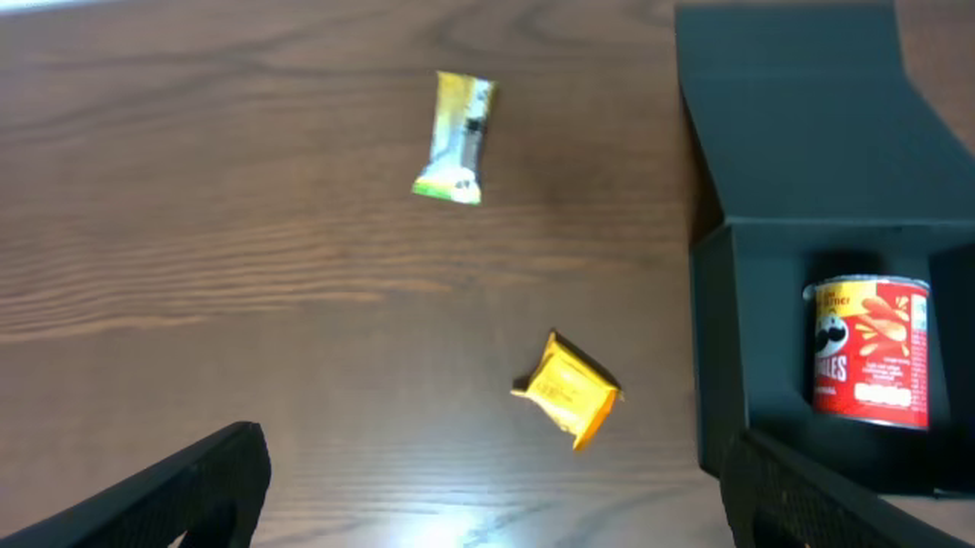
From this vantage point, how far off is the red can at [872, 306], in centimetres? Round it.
34 cm
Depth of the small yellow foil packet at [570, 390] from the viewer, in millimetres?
385 mm
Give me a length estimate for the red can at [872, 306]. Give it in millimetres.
100 mm
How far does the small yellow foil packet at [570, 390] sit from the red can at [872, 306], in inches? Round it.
9 in
